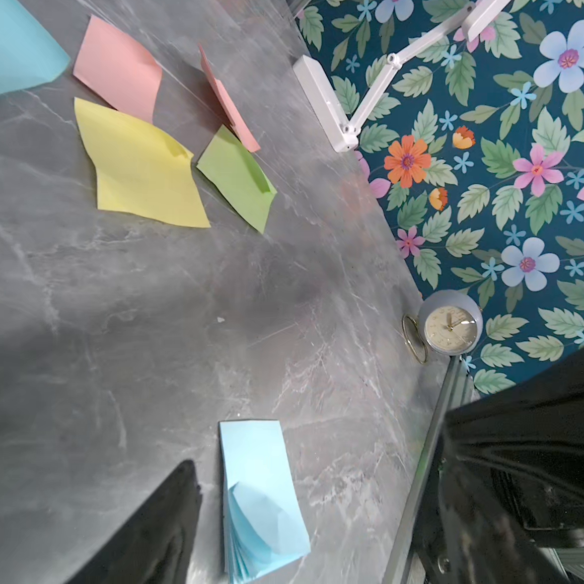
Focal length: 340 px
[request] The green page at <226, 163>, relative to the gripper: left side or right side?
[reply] left
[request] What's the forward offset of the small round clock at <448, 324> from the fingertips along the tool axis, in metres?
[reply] 0.340 metres more.
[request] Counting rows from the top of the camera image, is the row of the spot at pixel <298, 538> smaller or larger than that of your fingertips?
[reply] The row number is larger for the spot at pixel <298, 538>.
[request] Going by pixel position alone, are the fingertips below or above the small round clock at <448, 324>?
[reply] The fingertips appear below the small round clock at <448, 324> in the shot.
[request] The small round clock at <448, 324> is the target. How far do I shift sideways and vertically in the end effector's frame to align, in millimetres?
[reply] The alignment correction needed for the small round clock at <448, 324> in the gripper frame is 173 millimetres right and 176 millimetres down.
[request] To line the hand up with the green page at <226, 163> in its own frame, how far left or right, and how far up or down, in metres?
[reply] Aligning the claw with the green page at <226, 163> in the gripper's own frame takes 0.088 metres left and 0.042 metres up.
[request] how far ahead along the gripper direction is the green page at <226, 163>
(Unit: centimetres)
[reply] Around 25.0 centimetres forward.
